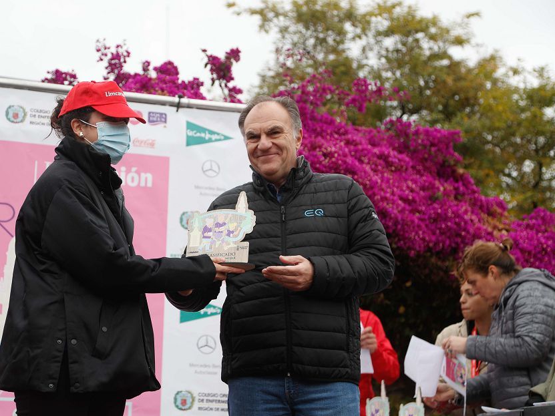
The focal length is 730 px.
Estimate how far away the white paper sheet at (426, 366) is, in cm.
377.1
